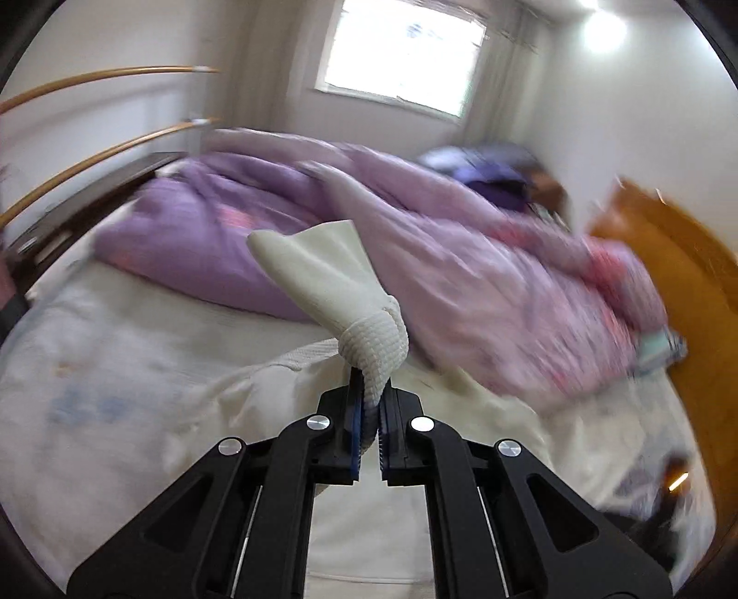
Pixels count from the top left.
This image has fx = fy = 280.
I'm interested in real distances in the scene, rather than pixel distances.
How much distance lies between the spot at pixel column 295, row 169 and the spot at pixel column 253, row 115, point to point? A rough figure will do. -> roughly 224 cm
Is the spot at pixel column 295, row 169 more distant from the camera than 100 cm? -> nope
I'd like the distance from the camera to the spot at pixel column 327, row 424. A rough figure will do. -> roughly 8 cm
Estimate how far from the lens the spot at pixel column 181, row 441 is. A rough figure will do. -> roughly 25 cm
